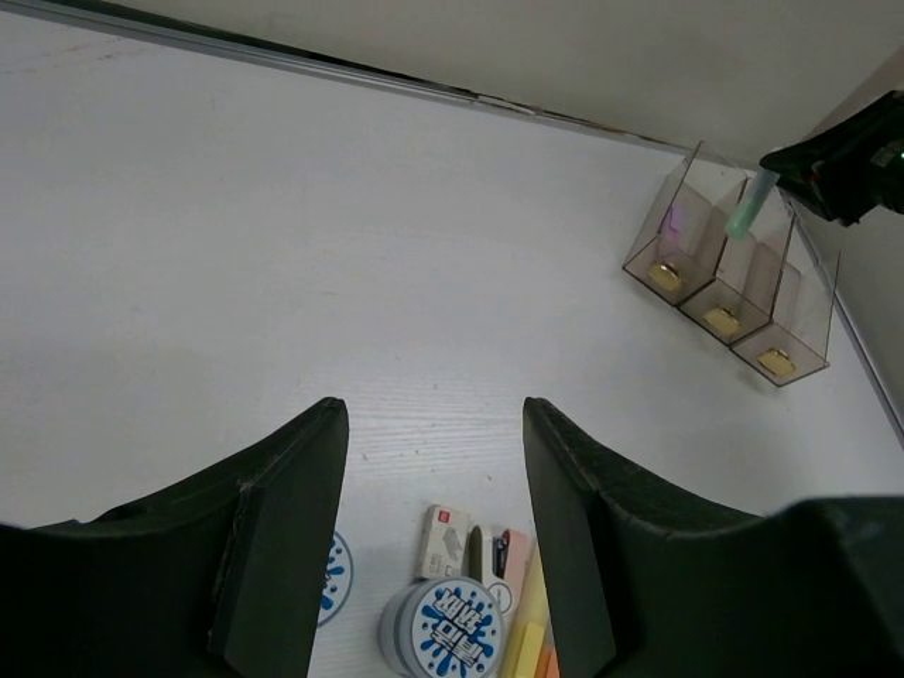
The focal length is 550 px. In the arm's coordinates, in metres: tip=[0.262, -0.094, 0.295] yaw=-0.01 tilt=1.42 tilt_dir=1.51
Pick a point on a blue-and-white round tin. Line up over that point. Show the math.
Blue-and-white round tin: pixel (441, 625)
Going straight down, the gripper lands at: (305, 561)
Offset right in the picture ≈ 0.078 m
Offset up in the picture ≈ -0.040 m
Picture right, in the arm's axes = (cos(yaw), sin(yaw)) = (cos(-0.01), sin(-0.01)) = (1.000, -0.010)
Picture up, in the arm's axes = (-sin(yaw), cos(yaw)) = (0.010, 1.000)
Move = offset right × picture right + offset up × picture up = 0.078 × (1.000, -0.010) + (-0.040) × (0.010, 1.000) = (0.078, -0.041) m
Goal = tip + move = (0.262, -0.094) + (0.078, -0.041) = (0.340, -0.135) m
Distance to move = √(0.078² + (-0.041)²) = 0.088 m
Lined up to begin with (within 0.02 m)? 0.088 ≥ 0.02, so no
